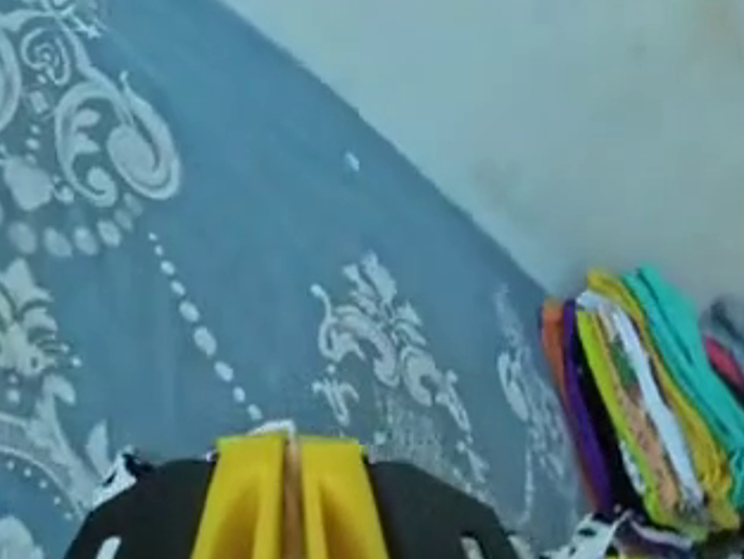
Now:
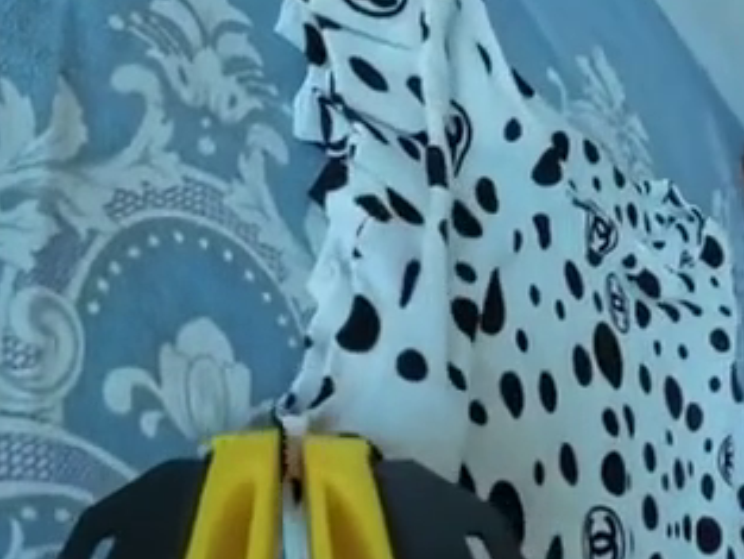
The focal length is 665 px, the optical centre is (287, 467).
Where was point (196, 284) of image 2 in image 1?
[5, 493]
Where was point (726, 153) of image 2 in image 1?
[517, 317]
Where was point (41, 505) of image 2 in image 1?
out of view
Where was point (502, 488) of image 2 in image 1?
out of view
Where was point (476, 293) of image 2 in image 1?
hidden
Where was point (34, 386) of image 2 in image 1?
out of view
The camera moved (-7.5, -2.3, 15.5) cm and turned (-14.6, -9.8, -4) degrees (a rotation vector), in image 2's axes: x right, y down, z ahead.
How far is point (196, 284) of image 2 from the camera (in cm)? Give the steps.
In image 1: (5, 493)
Lens distortion: too large to triangulate
Depth by eye ≈ 29.9 cm
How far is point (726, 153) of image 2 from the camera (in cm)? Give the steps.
In image 1: (517, 317)
Lens distortion: too large to triangulate
Depth by eye ≈ 108.5 cm
